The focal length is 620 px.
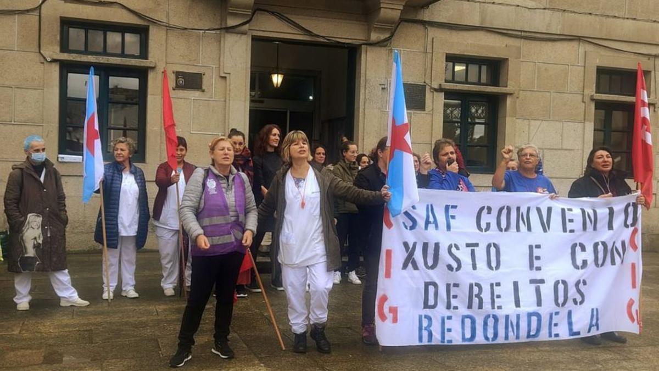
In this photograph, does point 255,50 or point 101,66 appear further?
point 255,50

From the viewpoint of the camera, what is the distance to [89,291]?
7332mm

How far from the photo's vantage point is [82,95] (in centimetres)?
969

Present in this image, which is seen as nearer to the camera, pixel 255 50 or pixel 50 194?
pixel 50 194

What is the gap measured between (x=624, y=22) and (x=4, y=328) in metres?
11.6

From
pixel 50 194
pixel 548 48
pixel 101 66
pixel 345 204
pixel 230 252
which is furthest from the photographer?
pixel 548 48

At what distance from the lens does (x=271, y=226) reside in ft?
24.7

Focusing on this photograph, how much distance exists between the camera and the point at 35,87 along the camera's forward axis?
9156 millimetres

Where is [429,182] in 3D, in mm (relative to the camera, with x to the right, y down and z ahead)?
(961, -26, 5926)

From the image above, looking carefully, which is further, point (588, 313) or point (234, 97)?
point (234, 97)

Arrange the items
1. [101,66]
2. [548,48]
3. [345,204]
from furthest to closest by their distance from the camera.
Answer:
[548,48] > [101,66] > [345,204]

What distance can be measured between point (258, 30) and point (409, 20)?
267 cm

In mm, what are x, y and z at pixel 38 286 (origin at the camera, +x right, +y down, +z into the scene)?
(-3540, 1228, 7512)

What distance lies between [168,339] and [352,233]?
10.7 ft

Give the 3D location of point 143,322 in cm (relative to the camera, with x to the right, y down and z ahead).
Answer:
(-180, 133, 598)

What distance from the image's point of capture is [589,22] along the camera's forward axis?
38.3 ft

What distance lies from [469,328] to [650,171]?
95.5 inches

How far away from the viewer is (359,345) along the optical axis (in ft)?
17.7

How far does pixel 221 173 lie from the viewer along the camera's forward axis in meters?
4.91

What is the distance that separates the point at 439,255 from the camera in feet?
17.4

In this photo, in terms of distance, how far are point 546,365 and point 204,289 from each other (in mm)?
2813

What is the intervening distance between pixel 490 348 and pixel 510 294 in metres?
0.51

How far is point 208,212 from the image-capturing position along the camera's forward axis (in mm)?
4770
